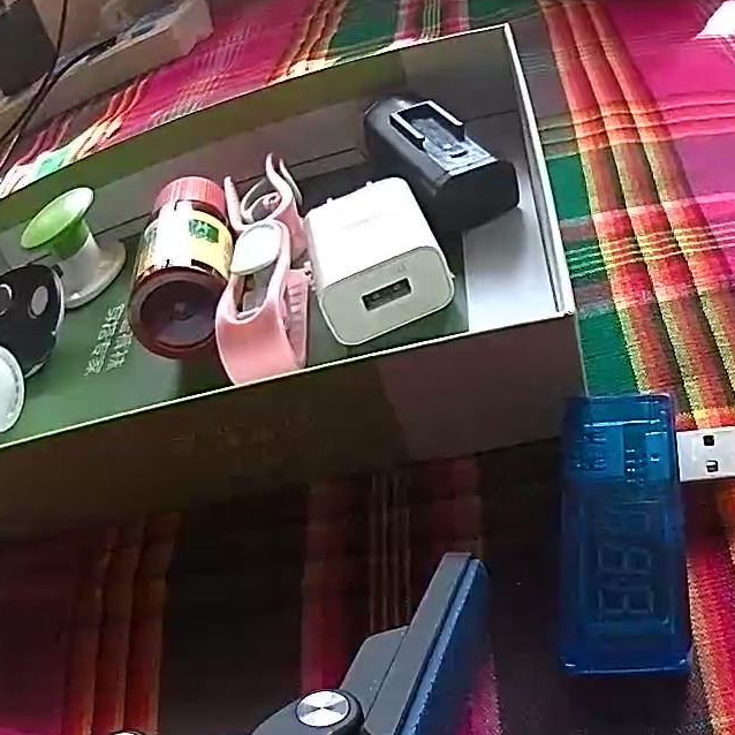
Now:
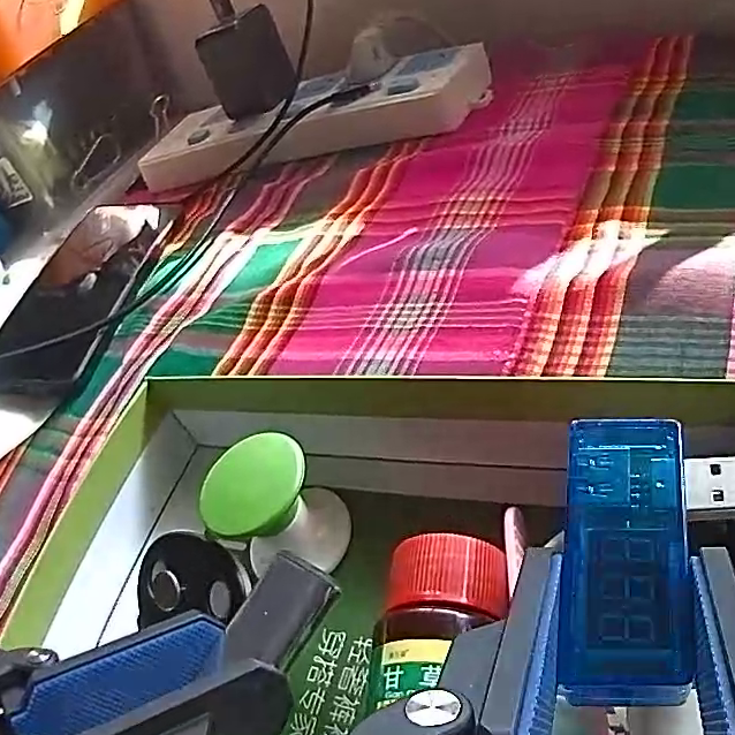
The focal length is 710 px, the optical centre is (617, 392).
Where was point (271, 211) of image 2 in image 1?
[48, 144]
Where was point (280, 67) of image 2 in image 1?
[43, 47]
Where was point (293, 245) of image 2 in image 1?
[70, 149]
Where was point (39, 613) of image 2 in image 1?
out of view
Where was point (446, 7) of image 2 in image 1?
out of view
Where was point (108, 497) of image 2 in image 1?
out of view
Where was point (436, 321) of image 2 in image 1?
hidden
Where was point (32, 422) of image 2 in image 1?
out of view
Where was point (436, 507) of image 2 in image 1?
hidden
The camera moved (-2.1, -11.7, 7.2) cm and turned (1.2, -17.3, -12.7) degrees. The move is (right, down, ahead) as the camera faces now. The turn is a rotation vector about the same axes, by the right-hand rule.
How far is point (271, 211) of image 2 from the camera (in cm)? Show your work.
In image 1: (48, 144)
Lens distortion: too large to triangulate
Estimated depth ≈ 34.2 cm
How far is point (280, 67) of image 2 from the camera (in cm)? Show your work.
In image 1: (43, 47)
Lens distortion: too large to triangulate
Estimated depth ≈ 39.3 cm
